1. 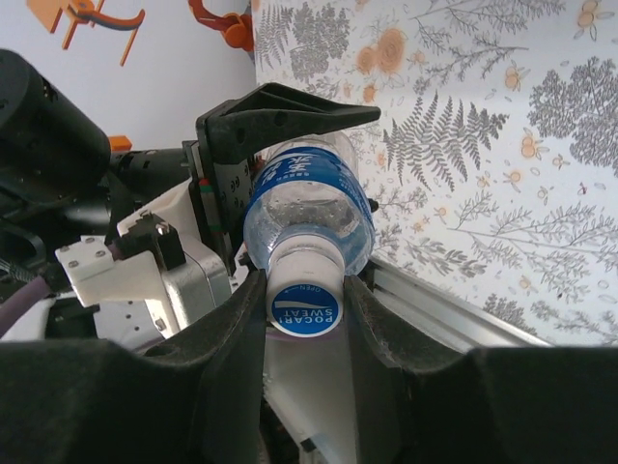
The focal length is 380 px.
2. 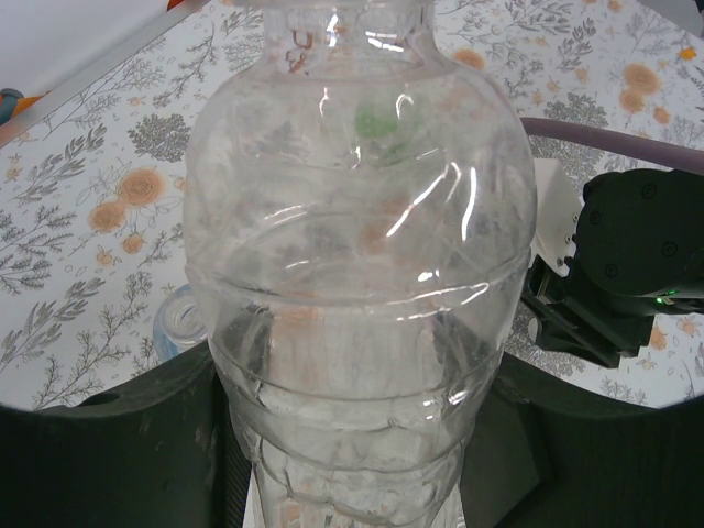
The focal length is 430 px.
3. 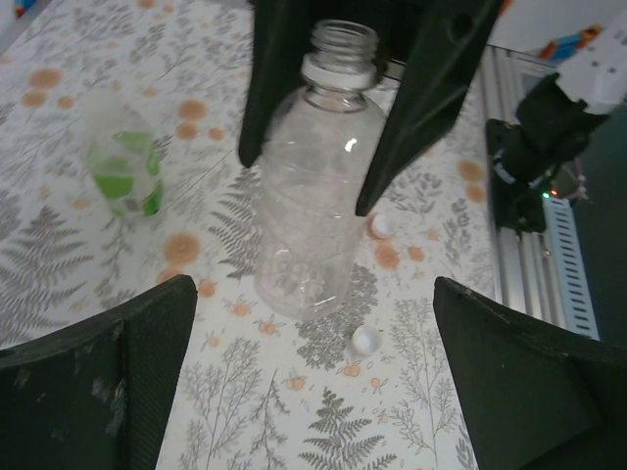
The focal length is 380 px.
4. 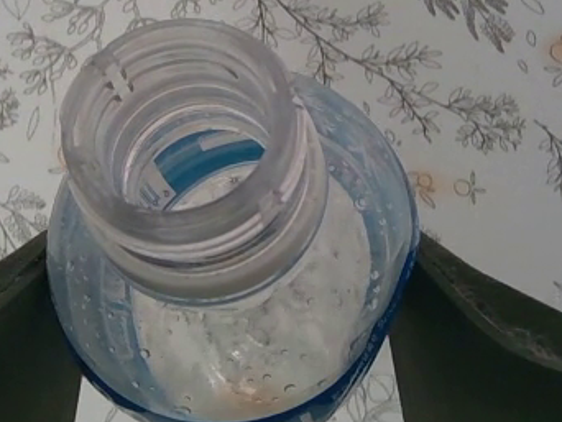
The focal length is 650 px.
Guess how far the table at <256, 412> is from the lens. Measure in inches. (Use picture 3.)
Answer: Looking through the camera, the table at <256, 412> is about 14.2 inches away.
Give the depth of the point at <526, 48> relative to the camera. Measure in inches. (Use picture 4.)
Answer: The depth of the point at <526, 48> is 9.4 inches.
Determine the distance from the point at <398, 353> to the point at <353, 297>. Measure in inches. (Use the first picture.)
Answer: A string stretched from the point at <398, 353> to the point at <353, 297> would measure 1.7 inches.
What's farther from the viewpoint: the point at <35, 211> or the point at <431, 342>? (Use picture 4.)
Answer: Comparing the point at <35, 211> with the point at <431, 342>, the object at greater depth is the point at <35, 211>.
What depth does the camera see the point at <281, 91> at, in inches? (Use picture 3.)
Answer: The camera is separated from the point at <281, 91> by 7.1 inches.
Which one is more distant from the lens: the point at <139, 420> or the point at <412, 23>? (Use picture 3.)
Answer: Looking at the point at <139, 420> and the point at <412, 23>, the one further back is the point at <412, 23>.
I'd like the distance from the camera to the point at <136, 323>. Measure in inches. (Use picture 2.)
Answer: The depth of the point at <136, 323> is 14.5 inches.
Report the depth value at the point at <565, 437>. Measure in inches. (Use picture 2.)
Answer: Looking through the camera, the point at <565, 437> is about 2.3 inches away.
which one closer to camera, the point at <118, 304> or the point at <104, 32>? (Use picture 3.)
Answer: In the depth comparison of the point at <118, 304> and the point at <104, 32>, the closer one is the point at <118, 304>.
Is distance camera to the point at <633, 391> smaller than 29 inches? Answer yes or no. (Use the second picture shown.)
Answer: yes
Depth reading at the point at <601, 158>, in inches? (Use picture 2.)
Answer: Seen from the camera, the point at <601, 158> lies at a depth of 18.8 inches.
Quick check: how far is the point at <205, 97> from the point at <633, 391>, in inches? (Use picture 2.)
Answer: The distance from the point at <205, 97> to the point at <633, 391> is 20.1 inches.
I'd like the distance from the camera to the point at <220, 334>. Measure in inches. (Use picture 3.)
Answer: From the lens, the point at <220, 334> is about 15.4 inches away.
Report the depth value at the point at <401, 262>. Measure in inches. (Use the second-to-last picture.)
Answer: The scene depth at the point at <401, 262> is 18.2 inches.
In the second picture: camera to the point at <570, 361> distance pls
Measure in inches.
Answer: The point at <570, 361> is at a depth of 15.6 inches.
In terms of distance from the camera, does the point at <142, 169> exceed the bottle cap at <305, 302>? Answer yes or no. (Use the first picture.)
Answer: yes
